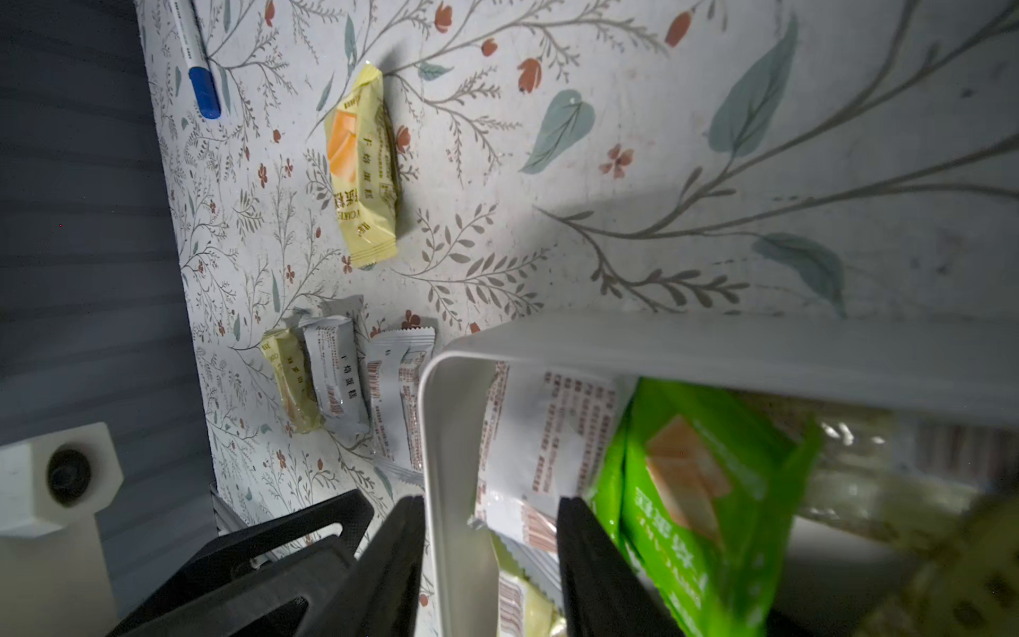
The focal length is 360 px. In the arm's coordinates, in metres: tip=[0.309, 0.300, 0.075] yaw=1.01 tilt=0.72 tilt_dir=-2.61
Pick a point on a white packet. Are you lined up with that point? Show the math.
White packet: at (398, 352)
Where the gripper would land, going straight down: (529, 484)
Error right in the picture: about -0.105 m
Error up in the picture: about 0.015 m
Picture right, in the arm's axes = (cos(yaw), sin(yaw)) = (cos(1.01), sin(1.01)) = (0.532, 0.847)
Picture up, in the arm's axes = (-sin(yaw), cos(yaw)) = (-0.847, 0.532)
Move = error right * picture right + error up * picture up = -0.105 * (0.532, 0.847) + 0.015 * (-0.847, 0.532) = (-0.069, -0.081) m
New position = tip + move = (0.309, 0.300) + (-0.069, -0.081) = (0.240, 0.219) m
Distance to move = sqrt((-0.069)^2 + (-0.081)^2) = 0.106 m
Lined up (within 0.02 m)? 0.106 >= 0.02, so no
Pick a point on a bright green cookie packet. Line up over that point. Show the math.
Bright green cookie packet: at (716, 472)
Where the gripper would land, going straight down: (529, 484)
Error right in the picture: about 0.047 m
Error up in the picture: about 0.020 m
Picture right, in the arm's axes = (cos(yaw), sin(yaw)) = (cos(1.01), sin(1.01)) = (0.532, 0.847)
Picture up, in the arm's axes = (-sin(yaw), cos(yaw)) = (-0.847, 0.532)
Move = error right * picture right + error up * picture up = 0.047 * (0.532, 0.847) + 0.020 * (-0.847, 0.532) = (0.008, 0.050) m
New position = tip + move = (0.309, 0.300) + (0.008, 0.050) = (0.317, 0.350) m
Distance to move = sqrt(0.008^2 + 0.050^2) = 0.051 m
Lined up before the move (within 0.02 m)? 0.051 >= 0.02, so no
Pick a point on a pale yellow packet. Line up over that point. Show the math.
Pale yellow packet: at (359, 131)
Where the gripper would land, going straight down: (529, 484)
Error right in the picture: about -0.115 m
Error up in the picture: about 0.119 m
Picture right, in the arm's axes = (cos(yaw), sin(yaw)) = (cos(1.01), sin(1.01)) = (0.532, 0.847)
Picture up, in the arm's axes = (-sin(yaw), cos(yaw)) = (-0.847, 0.532)
Move = error right * picture right + error up * picture up = -0.115 * (0.532, 0.847) + 0.119 * (-0.847, 0.532) = (-0.162, -0.034) m
New position = tip + move = (0.309, 0.300) + (-0.162, -0.034) = (0.147, 0.266) m
Distance to move = sqrt((-0.162)^2 + (-0.034)^2) = 0.166 m
Lined up before the move (within 0.02 m)? 0.166 >= 0.02, so no
